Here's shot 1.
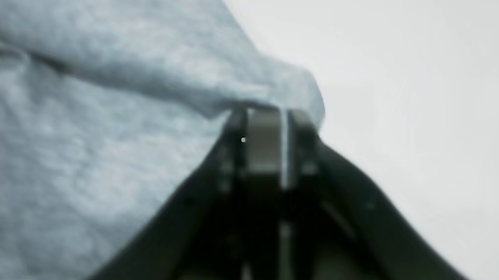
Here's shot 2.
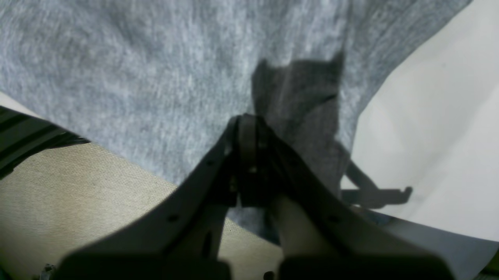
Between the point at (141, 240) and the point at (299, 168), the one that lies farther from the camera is the point at (299, 168).
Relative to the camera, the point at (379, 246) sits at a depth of 5 cm.
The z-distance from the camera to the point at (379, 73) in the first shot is 24 cm.
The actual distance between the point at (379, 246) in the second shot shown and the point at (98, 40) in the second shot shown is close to 17 cm.
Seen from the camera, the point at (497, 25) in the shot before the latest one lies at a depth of 25 cm.
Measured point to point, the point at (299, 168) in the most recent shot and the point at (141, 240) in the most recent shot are 6 cm apart.
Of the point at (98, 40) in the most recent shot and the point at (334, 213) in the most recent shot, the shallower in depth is the point at (334, 213) in the most recent shot.
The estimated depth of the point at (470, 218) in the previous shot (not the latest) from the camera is 23 cm.
